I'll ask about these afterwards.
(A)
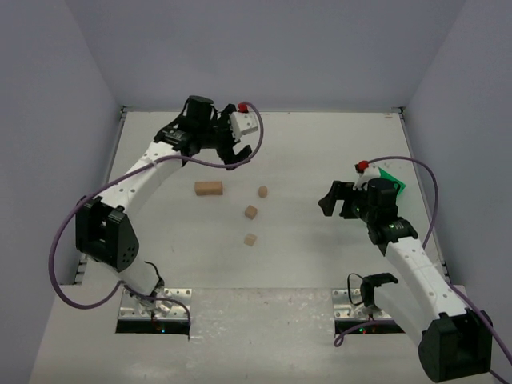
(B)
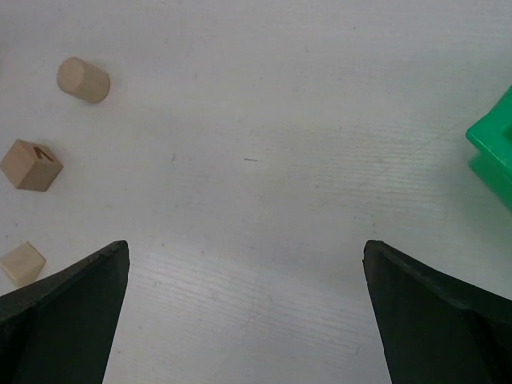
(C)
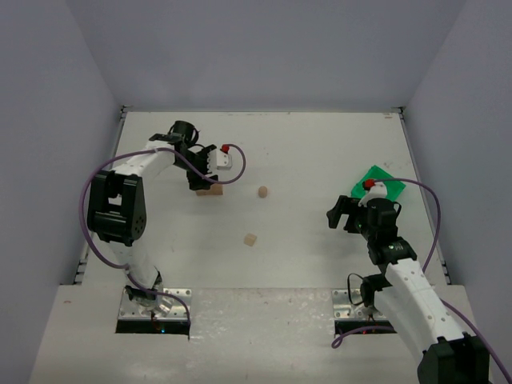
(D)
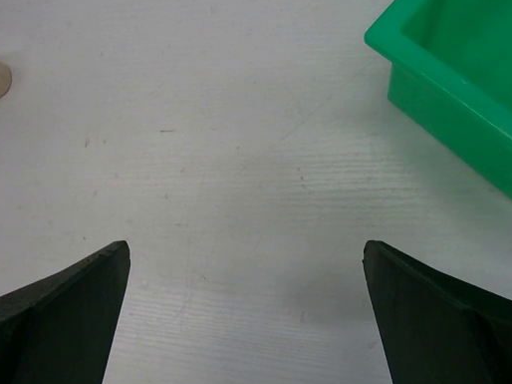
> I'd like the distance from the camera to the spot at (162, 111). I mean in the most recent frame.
10.1 inches.
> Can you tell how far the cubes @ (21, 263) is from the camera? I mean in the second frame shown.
12.8 inches.
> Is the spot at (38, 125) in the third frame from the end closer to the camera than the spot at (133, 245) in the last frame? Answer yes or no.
No.
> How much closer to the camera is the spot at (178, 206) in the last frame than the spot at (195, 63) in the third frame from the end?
2.1 inches.
